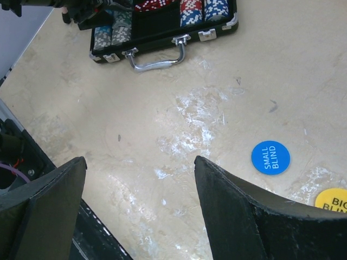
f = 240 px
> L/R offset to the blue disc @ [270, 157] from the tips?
Looks like 191mm to the right.
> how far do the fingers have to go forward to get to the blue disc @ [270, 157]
Around 124mm to go.
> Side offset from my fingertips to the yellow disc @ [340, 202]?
254mm to the right or so.
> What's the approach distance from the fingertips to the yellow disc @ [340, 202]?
55mm.
